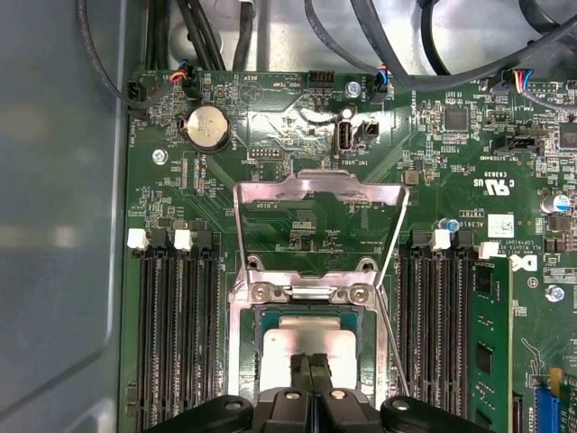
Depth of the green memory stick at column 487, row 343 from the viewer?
15.4 cm

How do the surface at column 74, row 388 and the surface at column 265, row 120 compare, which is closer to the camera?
the surface at column 74, row 388

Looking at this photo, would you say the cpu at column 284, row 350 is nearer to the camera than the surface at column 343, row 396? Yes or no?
no

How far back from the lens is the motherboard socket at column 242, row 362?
17.0 cm

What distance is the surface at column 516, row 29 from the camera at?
19.3 cm

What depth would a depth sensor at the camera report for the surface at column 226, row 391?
17.0 cm

